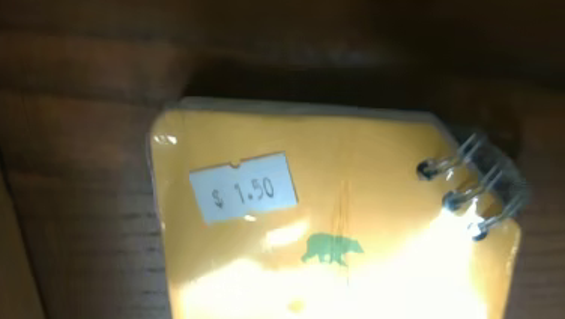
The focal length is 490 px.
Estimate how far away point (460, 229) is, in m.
0.10
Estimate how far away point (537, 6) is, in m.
0.10
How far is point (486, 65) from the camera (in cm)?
10.6
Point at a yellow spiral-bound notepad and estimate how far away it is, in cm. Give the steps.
Pixel: (338, 285)
Opposite edges: (166, 251), (509, 276)
Span in pixels = √((509 − 166)² + (276 − 251)²) = 344 px
Actual span ≈ 7.7 cm
Depth = focal length × actual span / span in pixels = 490 × 7.7 / 344 = 11.0 cm
